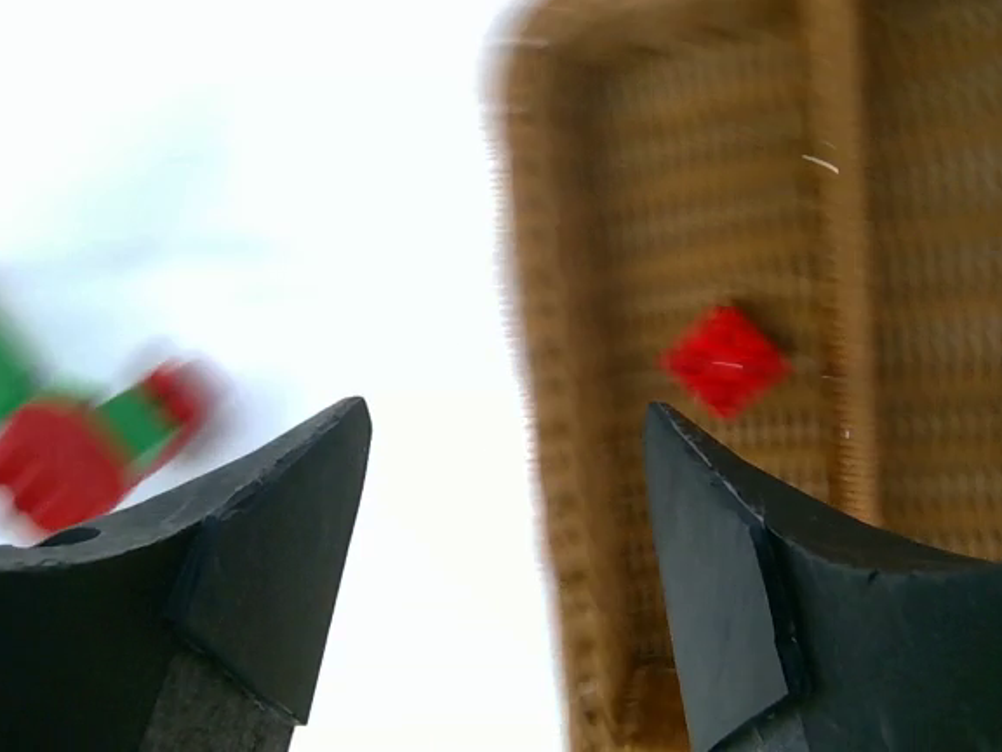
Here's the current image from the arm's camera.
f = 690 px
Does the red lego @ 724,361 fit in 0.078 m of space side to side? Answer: yes
